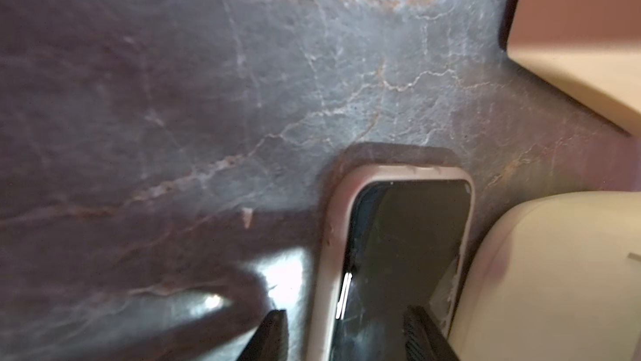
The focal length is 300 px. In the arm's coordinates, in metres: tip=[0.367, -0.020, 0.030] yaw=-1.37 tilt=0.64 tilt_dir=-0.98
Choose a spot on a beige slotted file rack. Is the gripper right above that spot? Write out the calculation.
Beige slotted file rack: at (635, 30)
Where the gripper would land: (331, 304)
Error right in the image ≈ 0.099 m
Error up in the image ≈ 0.086 m
Image right, in the arm's axes = (cos(yaw), sin(yaw)) = (cos(-1.37), sin(-1.37)) = (0.199, -0.980)
Image up, in the arm's axes = (-sin(yaw), cos(yaw)) = (0.980, 0.199)
Move = error right * image right + error up * image up = 0.099 * (0.199, -0.980) + 0.086 * (0.980, 0.199) = (0.104, -0.080) m
Goal = tip + move = (0.367, -0.020) + (0.104, -0.080) = (0.471, -0.100) m
Length of the move = sqrt(0.104^2 + (-0.080)^2) = 0.131 m
Lined up (within 0.02 m)? 0.131 >= 0.02, so no
